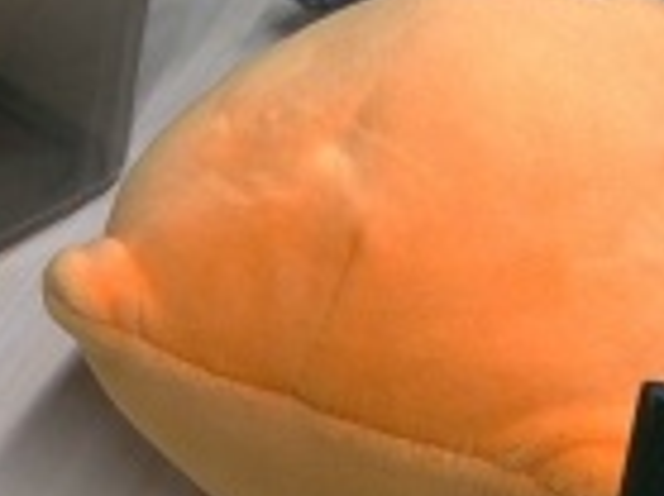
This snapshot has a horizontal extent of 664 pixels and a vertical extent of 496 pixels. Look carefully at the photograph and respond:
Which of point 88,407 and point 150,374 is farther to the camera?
point 88,407

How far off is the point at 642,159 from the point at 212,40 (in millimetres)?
243

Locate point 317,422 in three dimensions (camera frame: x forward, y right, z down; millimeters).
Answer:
(166, -3, 28)

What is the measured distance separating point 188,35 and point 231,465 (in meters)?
0.247

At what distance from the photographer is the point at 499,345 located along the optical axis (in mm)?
160

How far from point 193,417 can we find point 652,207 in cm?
7.7

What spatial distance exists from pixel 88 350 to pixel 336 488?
0.161 ft

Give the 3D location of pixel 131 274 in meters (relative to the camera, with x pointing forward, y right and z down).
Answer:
(0.178, -0.035, 0.004)

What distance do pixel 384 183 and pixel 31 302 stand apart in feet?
0.439

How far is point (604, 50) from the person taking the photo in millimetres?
189

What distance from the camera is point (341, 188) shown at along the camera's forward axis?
170 millimetres

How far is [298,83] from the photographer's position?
0.621 feet

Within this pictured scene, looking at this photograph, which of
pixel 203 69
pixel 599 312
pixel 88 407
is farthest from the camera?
pixel 203 69

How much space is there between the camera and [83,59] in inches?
10.65

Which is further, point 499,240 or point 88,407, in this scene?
point 88,407

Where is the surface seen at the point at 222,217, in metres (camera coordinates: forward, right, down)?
(0.175, -0.019, -0.005)

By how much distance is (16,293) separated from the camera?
0.888 ft

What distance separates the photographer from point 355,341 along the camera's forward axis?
16.2 centimetres

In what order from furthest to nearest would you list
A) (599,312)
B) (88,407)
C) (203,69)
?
(203,69) → (88,407) → (599,312)

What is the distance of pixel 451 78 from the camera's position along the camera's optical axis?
0.590ft

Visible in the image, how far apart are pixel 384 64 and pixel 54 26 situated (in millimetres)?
107

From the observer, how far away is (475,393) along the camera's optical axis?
0.160 metres

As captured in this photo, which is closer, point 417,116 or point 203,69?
point 417,116
